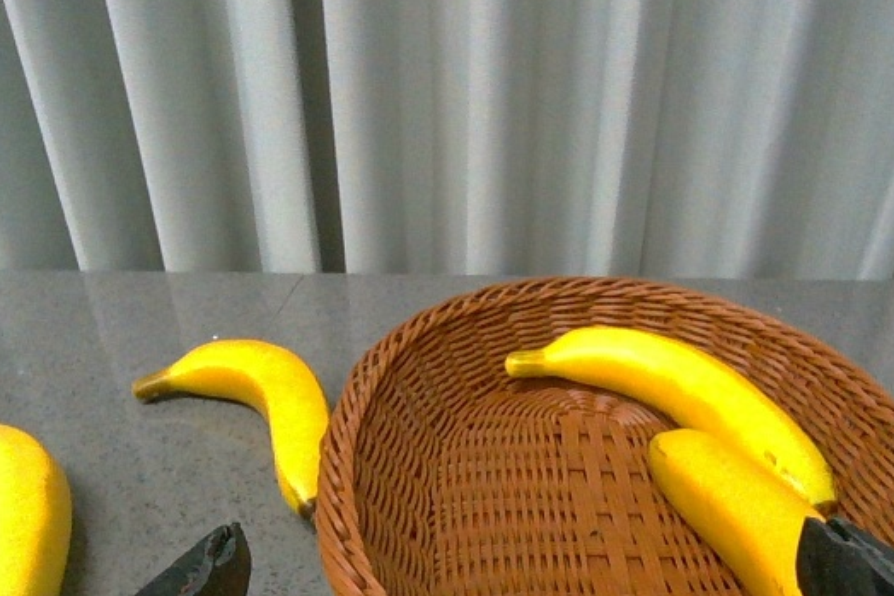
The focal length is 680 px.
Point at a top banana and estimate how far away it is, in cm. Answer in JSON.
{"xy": [657, 369], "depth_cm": 38.6}
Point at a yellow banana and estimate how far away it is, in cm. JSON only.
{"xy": [0, 591], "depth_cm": 25.8}
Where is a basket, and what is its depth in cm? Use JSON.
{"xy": [512, 569], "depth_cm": 29.7}
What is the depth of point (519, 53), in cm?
56.4
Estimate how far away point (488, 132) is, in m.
0.589
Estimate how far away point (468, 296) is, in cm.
41.8
